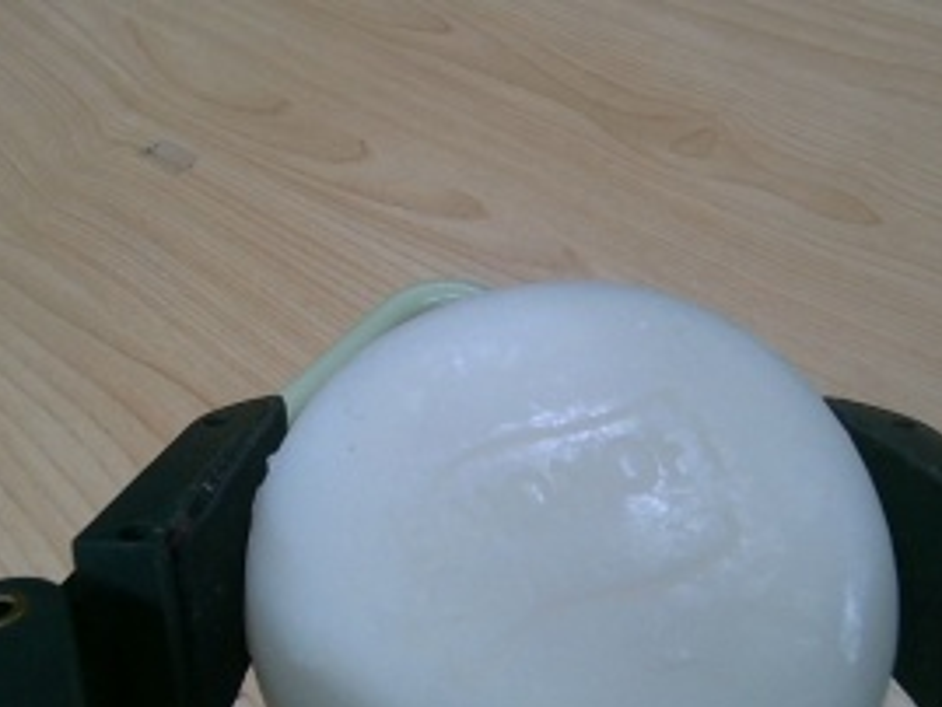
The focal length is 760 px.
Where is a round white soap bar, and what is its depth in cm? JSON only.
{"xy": [572, 565], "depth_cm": 7.1}
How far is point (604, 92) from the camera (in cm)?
24.9
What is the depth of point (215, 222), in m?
0.245
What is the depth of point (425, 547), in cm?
7.3
